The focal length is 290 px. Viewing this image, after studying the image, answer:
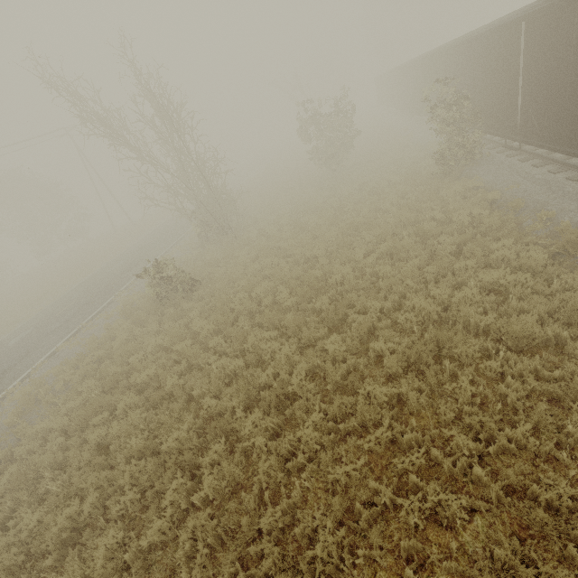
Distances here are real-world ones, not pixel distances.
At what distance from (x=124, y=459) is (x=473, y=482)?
7.07 metres

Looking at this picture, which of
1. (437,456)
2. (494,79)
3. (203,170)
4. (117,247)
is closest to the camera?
(437,456)

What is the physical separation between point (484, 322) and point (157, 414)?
337 inches

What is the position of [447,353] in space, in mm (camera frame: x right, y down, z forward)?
(3486, 1420, 6355)

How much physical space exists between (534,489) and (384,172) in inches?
690

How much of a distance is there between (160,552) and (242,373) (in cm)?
388

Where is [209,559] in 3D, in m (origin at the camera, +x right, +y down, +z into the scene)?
(-1.27, 4.34, 4.64)

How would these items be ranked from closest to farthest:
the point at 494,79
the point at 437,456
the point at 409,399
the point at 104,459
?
the point at 437,456
the point at 409,399
the point at 104,459
the point at 494,79

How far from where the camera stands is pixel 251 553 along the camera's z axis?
4441 millimetres

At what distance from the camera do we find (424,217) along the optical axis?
38.9ft

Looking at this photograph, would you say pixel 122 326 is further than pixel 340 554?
Yes

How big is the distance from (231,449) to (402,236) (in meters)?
9.32

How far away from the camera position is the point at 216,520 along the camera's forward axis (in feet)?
15.5

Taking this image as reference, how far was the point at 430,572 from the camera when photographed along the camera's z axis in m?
3.79

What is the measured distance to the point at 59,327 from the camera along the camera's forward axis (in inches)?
601

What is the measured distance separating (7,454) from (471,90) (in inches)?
883

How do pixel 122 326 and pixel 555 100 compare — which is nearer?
pixel 555 100

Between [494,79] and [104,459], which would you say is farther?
[494,79]

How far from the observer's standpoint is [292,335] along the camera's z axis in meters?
8.25

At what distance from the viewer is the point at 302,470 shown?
5.40 m

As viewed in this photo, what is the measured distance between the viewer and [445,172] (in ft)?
45.8

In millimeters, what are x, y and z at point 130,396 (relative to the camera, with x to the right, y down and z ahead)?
(-4426, 2989, 8070)

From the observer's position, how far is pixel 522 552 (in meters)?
3.63
